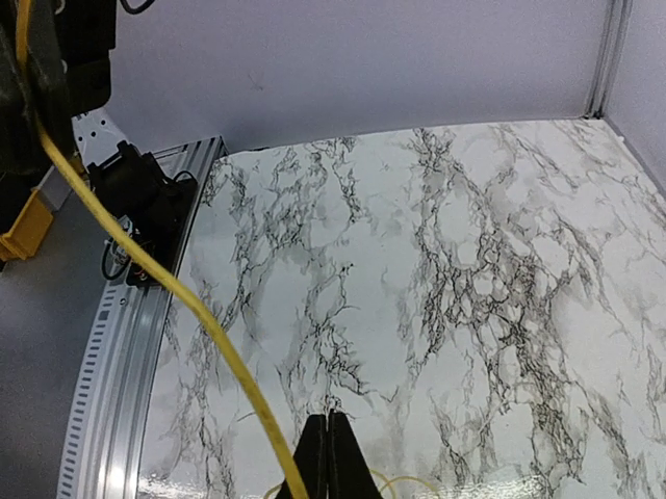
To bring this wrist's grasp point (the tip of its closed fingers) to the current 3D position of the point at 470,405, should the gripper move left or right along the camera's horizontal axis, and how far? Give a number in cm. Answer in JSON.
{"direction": "right", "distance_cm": 12.9}

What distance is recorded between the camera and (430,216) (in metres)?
0.421

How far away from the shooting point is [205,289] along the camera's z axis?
0.416m

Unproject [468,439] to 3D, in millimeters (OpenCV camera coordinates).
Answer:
(125, 166, 262)

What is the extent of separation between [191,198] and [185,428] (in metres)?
0.346

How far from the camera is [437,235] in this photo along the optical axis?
0.402 meters

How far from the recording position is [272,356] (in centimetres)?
34.9

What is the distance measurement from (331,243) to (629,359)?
362 millimetres

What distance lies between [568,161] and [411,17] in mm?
317

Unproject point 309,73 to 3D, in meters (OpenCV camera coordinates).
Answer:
(-0.024, -0.279, 0.533)

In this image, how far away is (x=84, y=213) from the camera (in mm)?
584

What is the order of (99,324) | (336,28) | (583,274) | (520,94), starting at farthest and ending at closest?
(520,94)
(336,28)
(99,324)
(583,274)

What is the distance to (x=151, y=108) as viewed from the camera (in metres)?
0.580

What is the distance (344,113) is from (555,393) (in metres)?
0.520

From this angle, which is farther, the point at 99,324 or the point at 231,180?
the point at 231,180

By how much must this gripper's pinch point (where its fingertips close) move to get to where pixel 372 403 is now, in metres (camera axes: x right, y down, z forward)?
(0.042, 0.090, 0.208)

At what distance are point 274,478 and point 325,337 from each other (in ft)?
0.485

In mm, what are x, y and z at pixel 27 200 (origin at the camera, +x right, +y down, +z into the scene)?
(-580, -91, 530)

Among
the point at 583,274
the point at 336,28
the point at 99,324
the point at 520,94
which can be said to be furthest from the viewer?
the point at 520,94

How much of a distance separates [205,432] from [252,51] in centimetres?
52.7

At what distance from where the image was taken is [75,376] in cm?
37.0

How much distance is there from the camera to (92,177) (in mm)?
359

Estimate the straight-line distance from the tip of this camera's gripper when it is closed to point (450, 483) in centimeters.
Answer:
23.4

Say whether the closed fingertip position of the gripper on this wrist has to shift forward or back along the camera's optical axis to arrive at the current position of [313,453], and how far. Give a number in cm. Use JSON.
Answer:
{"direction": "back", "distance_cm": 2.2}

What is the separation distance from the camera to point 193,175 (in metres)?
0.573

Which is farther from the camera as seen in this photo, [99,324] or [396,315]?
[99,324]

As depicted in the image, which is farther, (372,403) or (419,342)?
(419,342)
